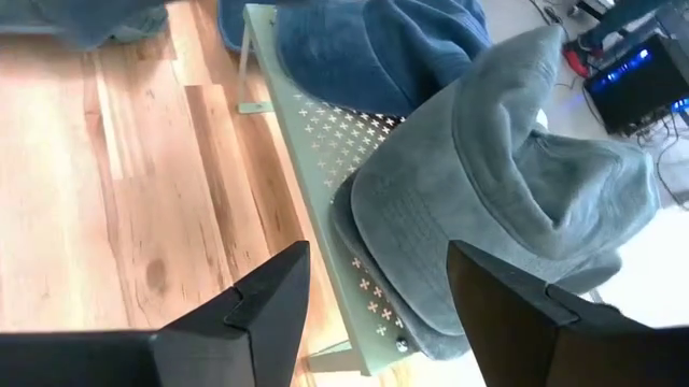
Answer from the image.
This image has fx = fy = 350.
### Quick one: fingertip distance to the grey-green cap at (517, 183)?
around 122 mm

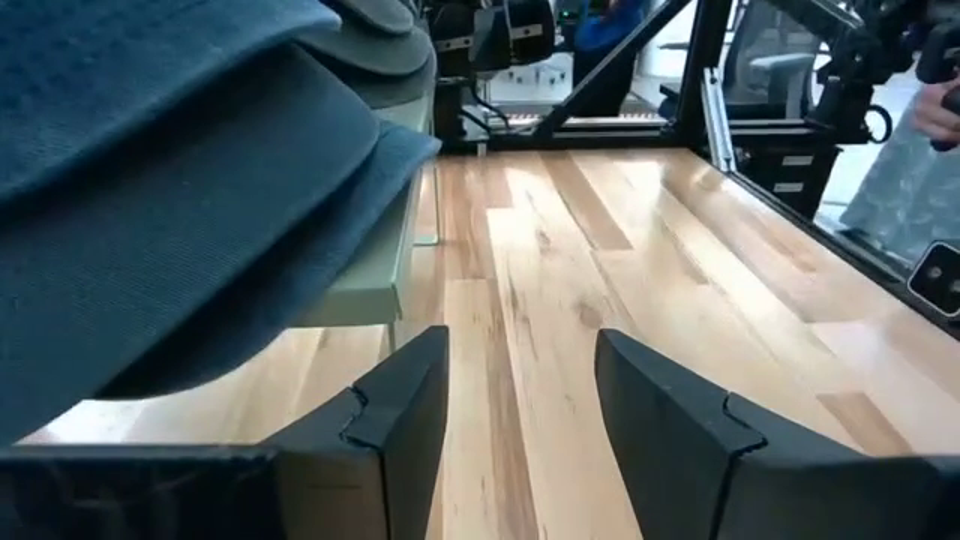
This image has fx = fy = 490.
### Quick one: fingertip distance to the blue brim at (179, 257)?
around 82 mm

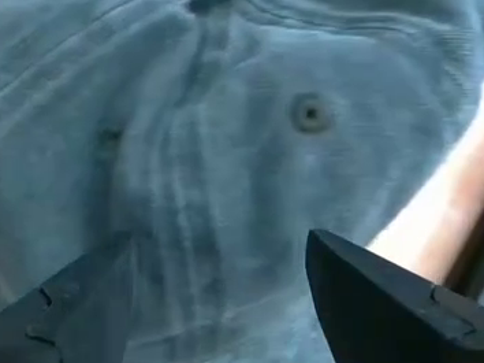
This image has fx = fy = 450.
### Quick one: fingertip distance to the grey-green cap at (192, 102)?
around 41 mm

